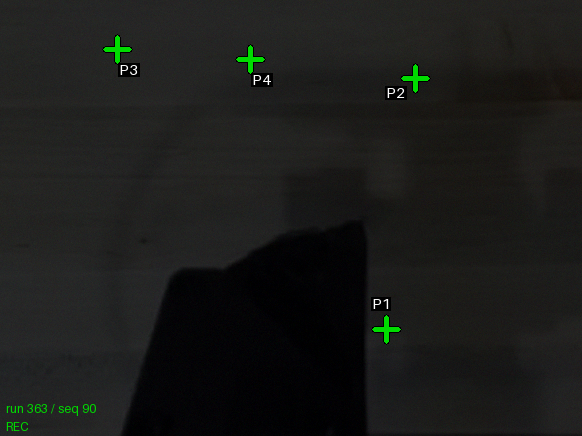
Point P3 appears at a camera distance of 40.2 cm.
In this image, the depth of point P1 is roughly 40.1 cm.
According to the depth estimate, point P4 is 39.4 cm from the camera.
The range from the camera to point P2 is 38.5 cm.
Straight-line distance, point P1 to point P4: 17.0 cm.
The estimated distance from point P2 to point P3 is 16.6 cm.
